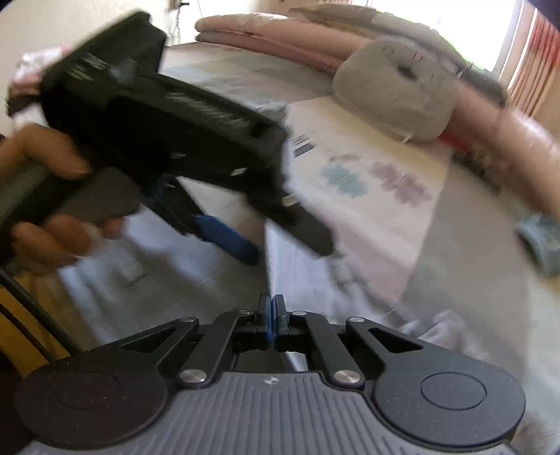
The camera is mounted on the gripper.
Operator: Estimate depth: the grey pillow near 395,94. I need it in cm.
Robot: Roughly 48.6cm
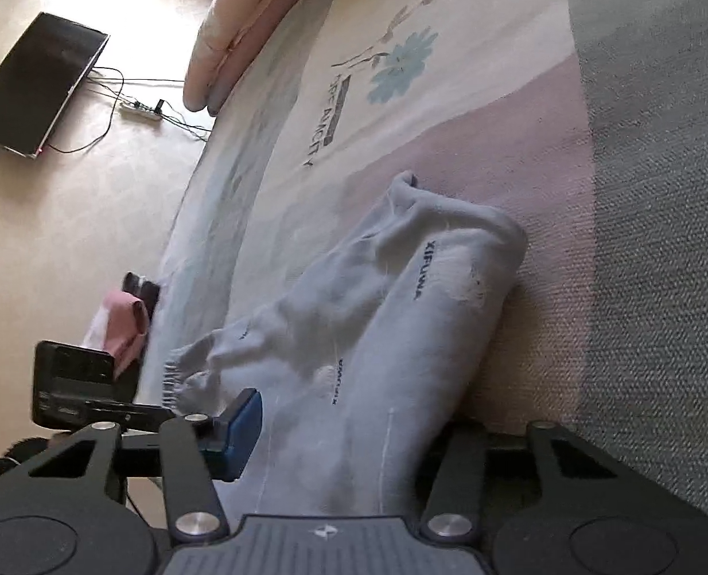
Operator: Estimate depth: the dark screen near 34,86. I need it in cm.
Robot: Roughly 131.7cm
